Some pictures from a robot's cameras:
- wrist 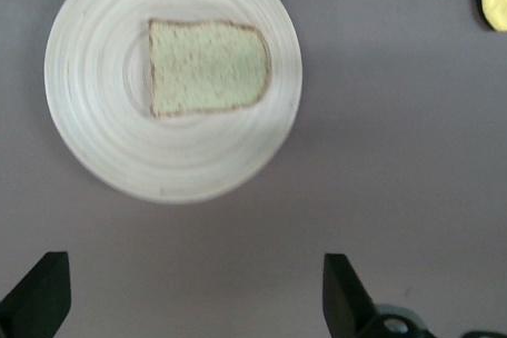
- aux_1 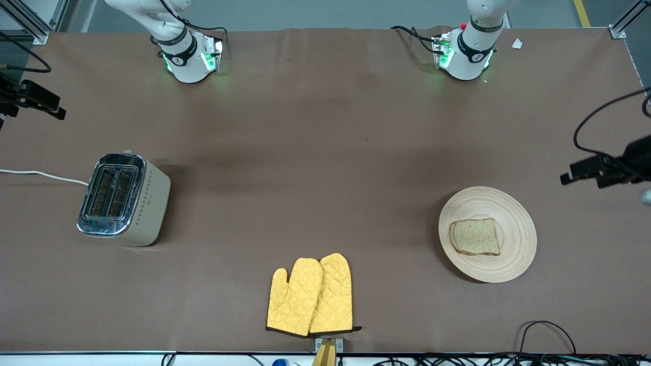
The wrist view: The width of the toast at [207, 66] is 15.0 cm.
